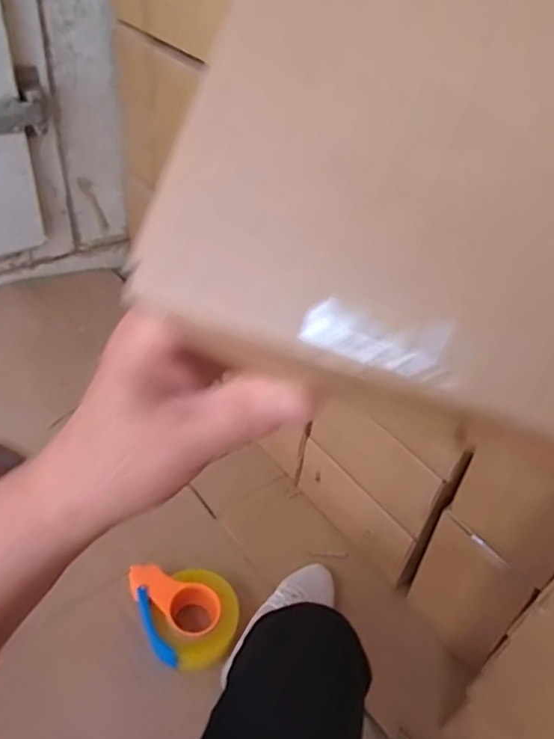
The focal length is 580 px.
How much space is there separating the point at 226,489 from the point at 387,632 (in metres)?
0.372

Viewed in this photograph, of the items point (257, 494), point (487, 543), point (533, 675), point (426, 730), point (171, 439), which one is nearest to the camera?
point (171, 439)

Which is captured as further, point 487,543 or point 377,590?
point 377,590

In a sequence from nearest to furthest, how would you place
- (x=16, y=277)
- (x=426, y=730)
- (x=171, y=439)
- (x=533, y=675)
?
(x=171, y=439) → (x=533, y=675) → (x=426, y=730) → (x=16, y=277)

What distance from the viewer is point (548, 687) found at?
60.9 cm

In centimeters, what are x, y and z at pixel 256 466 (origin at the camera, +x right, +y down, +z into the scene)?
(-3.9, 18.7, 111.7)

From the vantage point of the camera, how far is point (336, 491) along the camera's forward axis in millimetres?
1045

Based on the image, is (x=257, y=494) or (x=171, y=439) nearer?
(x=171, y=439)

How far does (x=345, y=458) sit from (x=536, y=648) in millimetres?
473

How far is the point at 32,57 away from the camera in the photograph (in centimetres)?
122.9

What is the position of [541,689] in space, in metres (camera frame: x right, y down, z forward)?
(0.278, 0.335, 0.619)

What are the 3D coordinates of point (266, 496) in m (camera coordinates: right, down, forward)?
(-0.020, 0.245, 1.122)

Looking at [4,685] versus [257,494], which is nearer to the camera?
[4,685]

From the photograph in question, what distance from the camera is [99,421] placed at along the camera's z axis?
0.705 feet

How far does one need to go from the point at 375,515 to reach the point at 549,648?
1.436ft

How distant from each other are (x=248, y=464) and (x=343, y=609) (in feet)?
1.003

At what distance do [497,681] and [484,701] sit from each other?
0.187 ft

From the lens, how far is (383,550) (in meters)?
1.004

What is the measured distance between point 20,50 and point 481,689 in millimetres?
1410

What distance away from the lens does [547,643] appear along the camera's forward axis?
589 mm

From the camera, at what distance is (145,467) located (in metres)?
0.213

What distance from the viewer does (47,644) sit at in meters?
0.853

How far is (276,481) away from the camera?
1128 mm
